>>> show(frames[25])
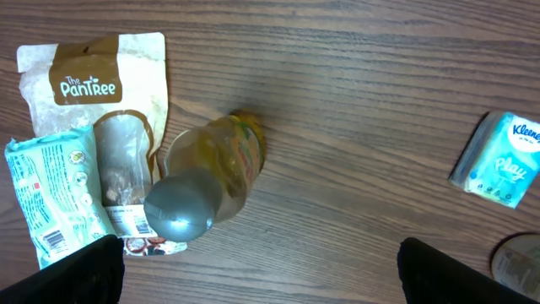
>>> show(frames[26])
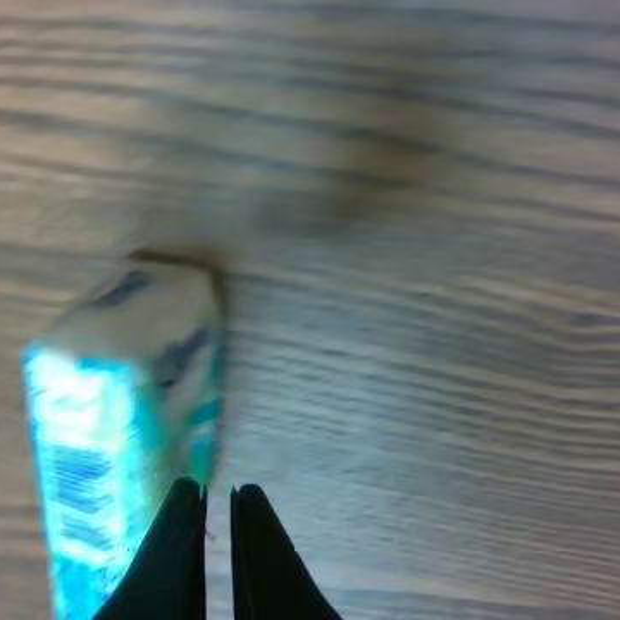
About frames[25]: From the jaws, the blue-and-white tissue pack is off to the right as seen in the photo.
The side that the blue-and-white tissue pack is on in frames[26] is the left.
